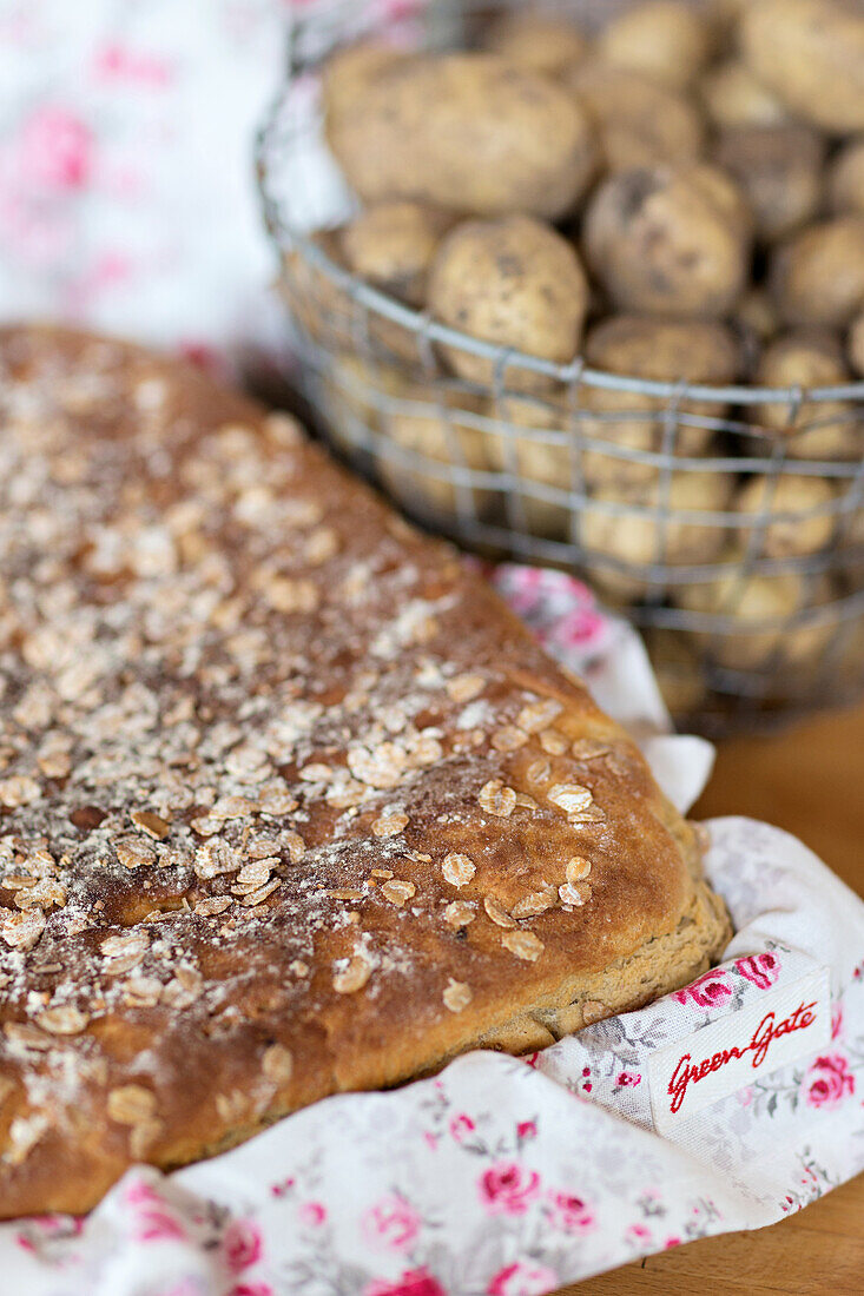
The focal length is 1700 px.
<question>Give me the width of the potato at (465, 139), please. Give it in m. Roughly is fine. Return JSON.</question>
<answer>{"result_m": 0.05}</answer>
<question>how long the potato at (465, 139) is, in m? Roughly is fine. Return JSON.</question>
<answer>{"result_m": 0.08}</answer>
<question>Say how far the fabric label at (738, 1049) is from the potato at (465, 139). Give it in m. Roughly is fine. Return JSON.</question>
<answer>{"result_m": 0.29}</answer>
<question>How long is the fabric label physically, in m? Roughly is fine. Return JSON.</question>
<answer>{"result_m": 0.05}</answer>
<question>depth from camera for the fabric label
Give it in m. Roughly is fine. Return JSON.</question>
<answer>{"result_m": 0.42}</answer>
